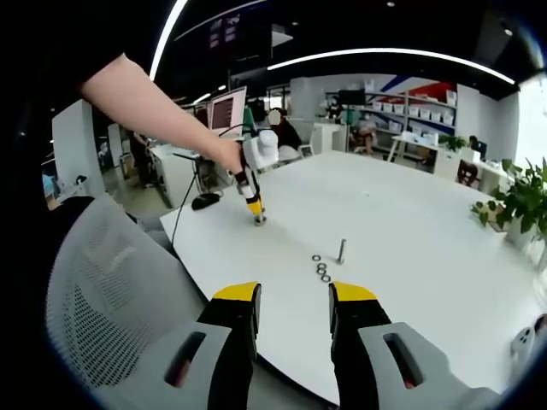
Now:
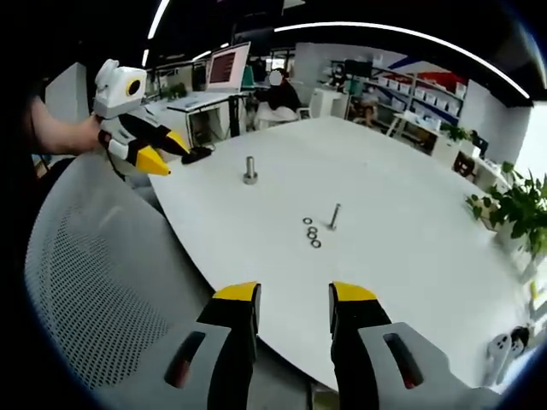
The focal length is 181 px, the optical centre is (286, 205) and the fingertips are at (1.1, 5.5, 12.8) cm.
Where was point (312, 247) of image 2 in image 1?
[321, 282]
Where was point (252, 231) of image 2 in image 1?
[264, 270]
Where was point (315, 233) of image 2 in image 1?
[325, 269]
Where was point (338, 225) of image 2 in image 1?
[345, 258]
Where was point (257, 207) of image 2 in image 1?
[267, 249]
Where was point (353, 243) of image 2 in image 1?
[361, 273]
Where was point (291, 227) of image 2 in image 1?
[299, 265]
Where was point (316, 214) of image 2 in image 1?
[324, 251]
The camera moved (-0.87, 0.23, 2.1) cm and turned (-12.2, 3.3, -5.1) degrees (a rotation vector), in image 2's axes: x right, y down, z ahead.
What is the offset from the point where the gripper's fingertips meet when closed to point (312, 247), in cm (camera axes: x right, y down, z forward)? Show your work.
In image 1: (321, 282)
Lens distortion: small
Without the rotation = (321, 282) rotated by (12.2, -3.3, 5.1) degrees = (304, 241)
Parallax in x = 304 − 312 = -8 px, too small to triangulate
Depth by eye ≈ 31.1 cm
Right of the camera ≈ 4.6 cm
Down from the camera ≈ 7.4 cm
Offset = (right, down, depth) − fingertips = (4.6, 7.4, 31.1) − (1.1, 5.5, 12.8) = (3.5, 1.9, 18.3) cm
If I closed now, would that point be between the fingertips? no
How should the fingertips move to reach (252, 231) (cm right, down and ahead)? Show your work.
In image 1: (264, 270)
Lens distortion: small
Without the rotation = (264, 270) rotated by (12.2, -3.3, 5.1) degrees = (251, 227)
Parallax in y = 227 − 231 = -4 px, too small to triangulate
Depth by eye ≈ 33.3 cm
Right of the camera = (x − centre x) × depth / focal length = (252 − 286) × 33.3 / 181 = -6.3 cm
Down from the camera = (y − centre y) × depth / focal length = (231 − 205) × 33.3 / 181 = 4.8 cm
Offset = (right, down, depth) − fingertips = (-6.3, 4.8, 33.3) − (1.1, 5.5, 12.8) = (-7.4, -0.7, 20.5) cm
If I closed now, would that point be between the fingertips? no
